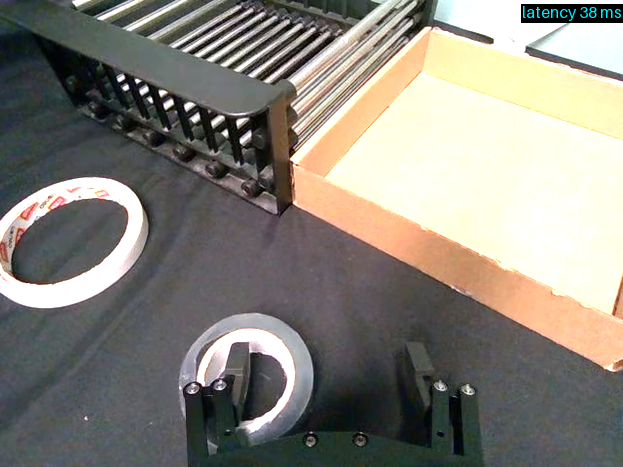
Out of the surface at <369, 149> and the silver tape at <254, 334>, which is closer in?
silver tape at <254, 334>
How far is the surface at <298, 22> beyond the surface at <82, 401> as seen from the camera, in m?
0.203
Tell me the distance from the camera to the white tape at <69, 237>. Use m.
0.243
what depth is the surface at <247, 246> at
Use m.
0.238
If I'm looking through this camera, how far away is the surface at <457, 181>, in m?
0.269
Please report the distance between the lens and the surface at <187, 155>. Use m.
0.271
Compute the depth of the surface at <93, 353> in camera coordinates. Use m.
0.198
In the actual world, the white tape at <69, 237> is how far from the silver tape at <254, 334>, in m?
0.147
